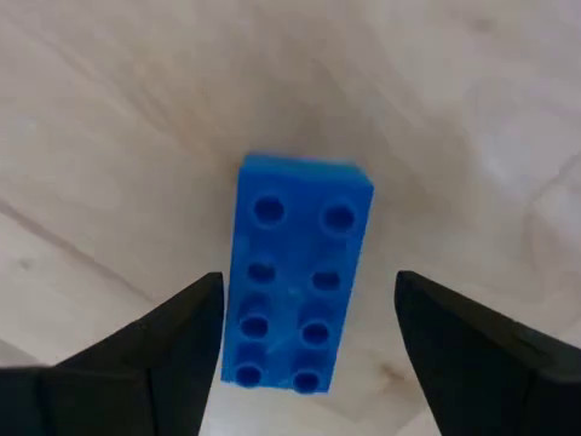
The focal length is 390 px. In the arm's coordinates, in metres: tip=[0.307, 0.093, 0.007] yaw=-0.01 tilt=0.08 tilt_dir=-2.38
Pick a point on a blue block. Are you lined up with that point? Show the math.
Blue block: pixel (299, 292)
Spot straight below the gripper: (308, 287)
Gap right in the image ≈ -0.003 m
Gap up in the image ≈ 0.003 m
Image right, in the arm's axes = (cos(yaw), sin(yaw)) = (cos(-0.01), sin(-0.01)) = (1.000, -0.010)
Image up, in the arm's axes = (-sin(yaw), cos(yaw)) = (0.010, 1.000)
Move = gap right × image right + gap up × image up = -0.003 × (1.000, -0.010) + 0.003 × (0.010, 1.000) = (-0.003, 0.003) m
New position = tip + move = (0.307, 0.093) + (-0.003, 0.003) = (0.304, 0.096) m
Length of the move = √((-0.003)² + 0.003²) = 0.004 m
Lined up (within 0.02 m)? 0.004 < 0.02, so yes
